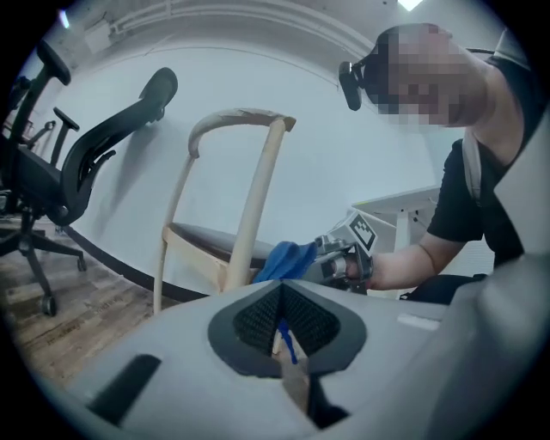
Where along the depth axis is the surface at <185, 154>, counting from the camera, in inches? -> 23.2
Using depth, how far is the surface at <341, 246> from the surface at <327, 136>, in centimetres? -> 99.9
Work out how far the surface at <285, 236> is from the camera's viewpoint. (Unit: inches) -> 27.5
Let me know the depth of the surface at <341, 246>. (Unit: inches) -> 7.2
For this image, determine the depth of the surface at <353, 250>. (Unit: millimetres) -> 181
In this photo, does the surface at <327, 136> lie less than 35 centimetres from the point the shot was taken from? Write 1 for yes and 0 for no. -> 0
